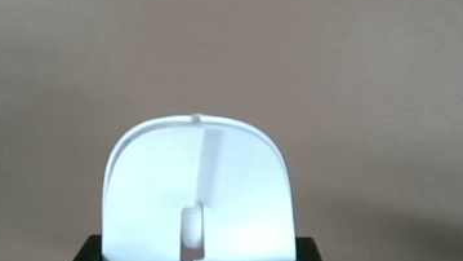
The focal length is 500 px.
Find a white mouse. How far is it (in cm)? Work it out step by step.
Location: (197, 216)
Opposite edges: (103, 256), (294, 253)
Size in pixels = sqrt((294 - 103)^2 + (256 - 253)^2) = 191 px
True size: about 5.2 cm
Distance = focal length * true size / size in pixels = 500 * 5.2 / 191 = 13.6 cm
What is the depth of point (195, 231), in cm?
13.3
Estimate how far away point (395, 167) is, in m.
0.360
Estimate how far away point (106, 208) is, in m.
0.135
